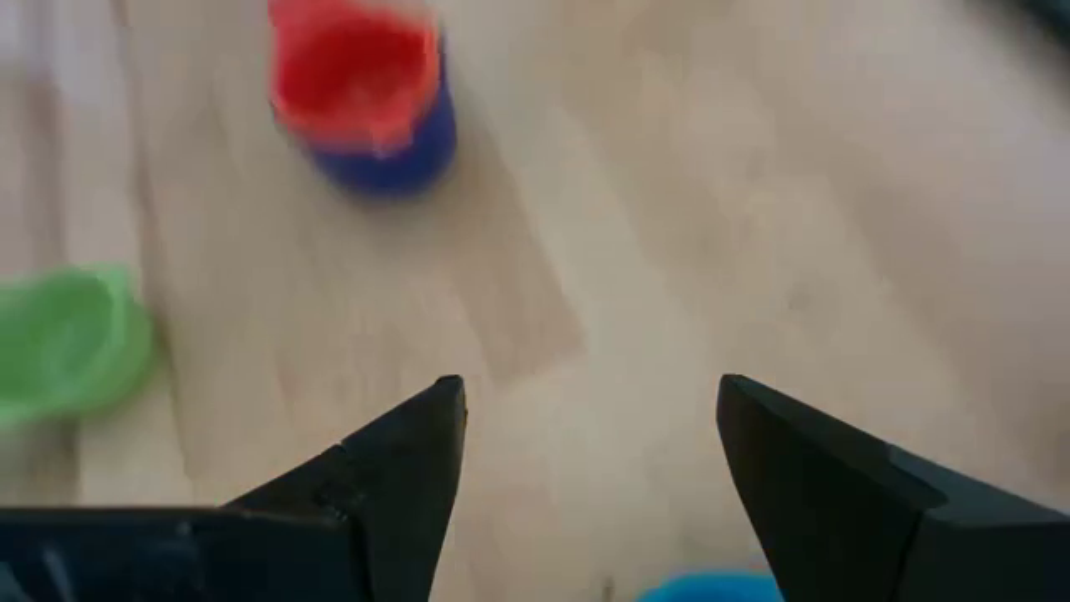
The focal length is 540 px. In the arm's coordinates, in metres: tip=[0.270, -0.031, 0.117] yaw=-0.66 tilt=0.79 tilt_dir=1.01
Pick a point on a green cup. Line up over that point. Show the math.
Green cup: pixel (76, 325)
Going straight down, the gripper lands at: (592, 474)
Gap right in the picture ~ -0.249 m
Gap up in the picture ~ 0.068 m
Picture right, in the arm's axes = (cos(yaw), sin(yaw)) = (cos(-0.66), sin(-0.66)) = (0.790, -0.613)
Picture up, in the arm's axes = (-sin(yaw), cos(yaw)) = (0.613, 0.790)
Move = gap right * picture right + gap up * picture up = -0.249 * (0.790, -0.613) + 0.068 * (0.613, 0.790) = (-0.155, 0.206) m
Target = tip + move = (0.270, -0.031) + (-0.155, 0.206) = (0.115, 0.175) m
Distance to move = sqrt((-0.155)**2 + 0.206**2) = 0.258 m
Lined up before the move (within 0.02 m)? 0.258 >= 0.02, so no
